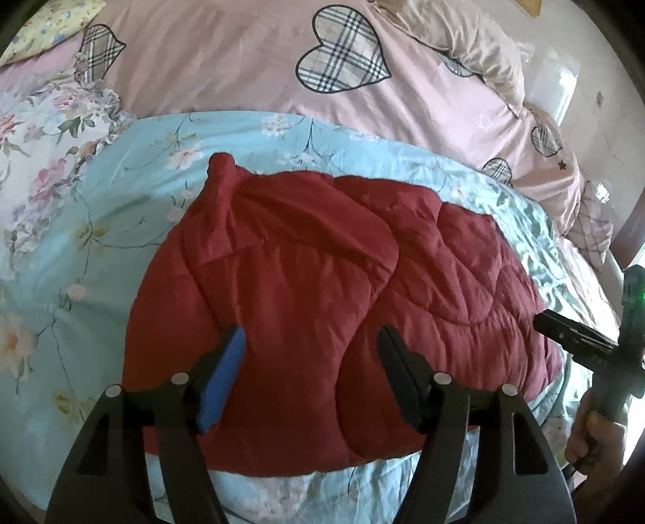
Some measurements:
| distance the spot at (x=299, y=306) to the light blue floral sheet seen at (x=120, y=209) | 0.315 meters. |
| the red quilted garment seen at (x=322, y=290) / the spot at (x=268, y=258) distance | 0.045 meters. |
